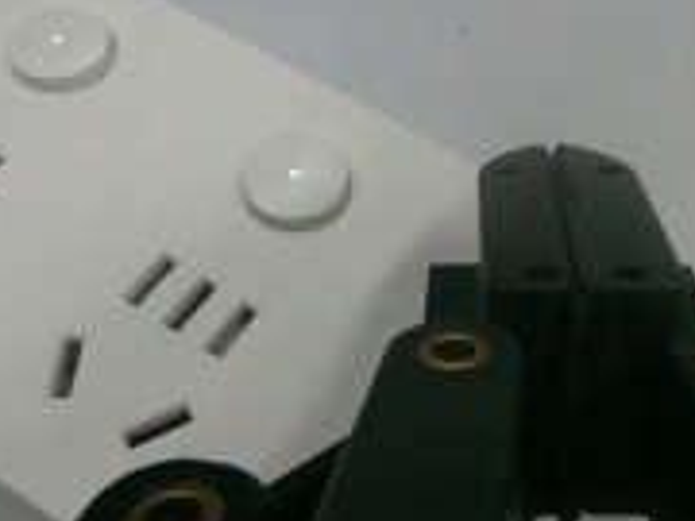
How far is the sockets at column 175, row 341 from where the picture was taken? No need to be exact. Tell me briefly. Somewhere near 107 millimetres.
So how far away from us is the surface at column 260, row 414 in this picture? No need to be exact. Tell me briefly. Estimated at 101 millimetres.
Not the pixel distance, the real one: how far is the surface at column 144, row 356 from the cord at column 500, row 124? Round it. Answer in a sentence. I don't see the cord anywhere in the frame.
